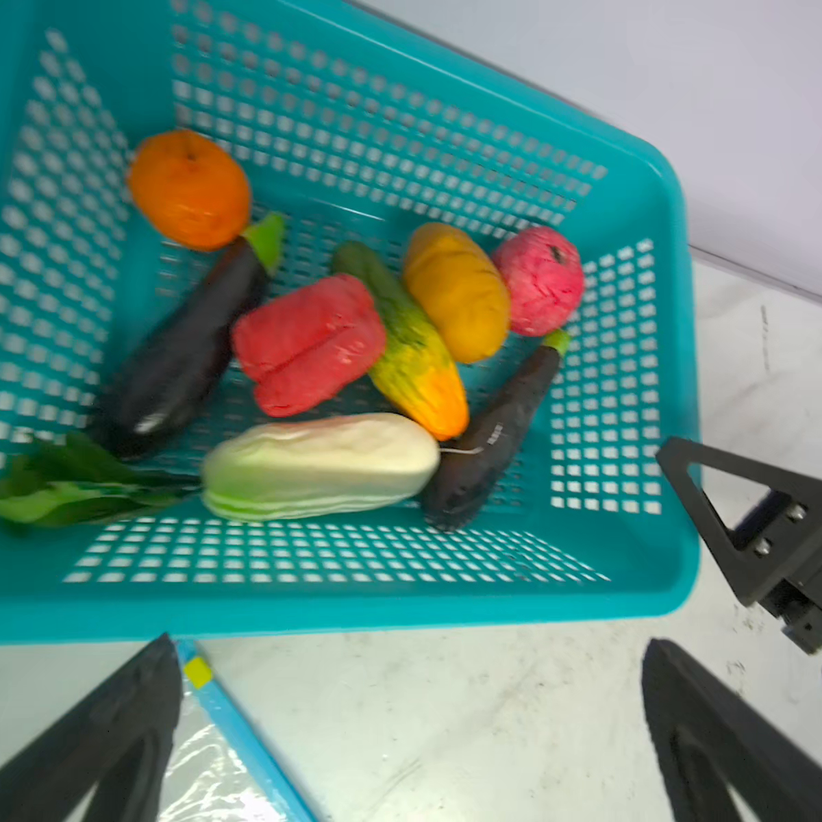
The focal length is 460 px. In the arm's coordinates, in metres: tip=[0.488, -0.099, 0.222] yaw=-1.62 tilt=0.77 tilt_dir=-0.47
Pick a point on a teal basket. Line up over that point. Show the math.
Teal basket: pixel (381, 135)
Where the gripper would land: (325, 603)
Error right in the image ≈ 0.032 m
Error up in the image ≈ 0.232 m
Image right, in the arm's axes = (cos(yaw), sin(yaw)) = (cos(-1.62), sin(-1.62)) = (-0.049, -0.999)
Image up, in the arm's axes = (-sin(yaw), cos(yaw)) = (0.999, -0.049)
Move = error right × image right + error up × image up = 0.032 × (-0.049, -0.999) + 0.232 × (0.999, -0.049) = (0.230, -0.043) m
New position = tip + move = (0.488, -0.099) + (0.230, -0.043) = (0.718, -0.142) m
Distance to move = √(0.230² + (-0.043)²) = 0.234 m
Lined up before moving (within 0.02 m)? 0.234 ≥ 0.02, so no
